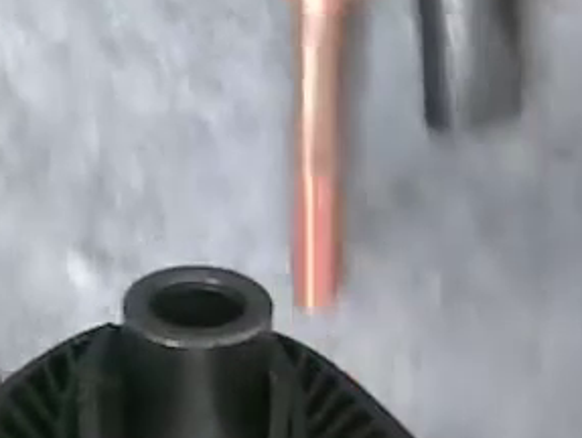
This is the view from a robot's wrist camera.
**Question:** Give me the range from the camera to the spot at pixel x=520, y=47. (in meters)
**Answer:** 0.178 meters

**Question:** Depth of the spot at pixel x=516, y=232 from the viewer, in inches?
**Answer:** 7.5 inches

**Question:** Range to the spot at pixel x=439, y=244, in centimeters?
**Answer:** 19.0 centimeters

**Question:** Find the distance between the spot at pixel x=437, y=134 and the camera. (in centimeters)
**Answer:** 18.2 centimeters

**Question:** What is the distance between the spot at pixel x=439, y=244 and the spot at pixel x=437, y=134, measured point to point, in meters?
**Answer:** 0.023 meters

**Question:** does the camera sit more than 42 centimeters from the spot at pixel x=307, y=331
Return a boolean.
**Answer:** false

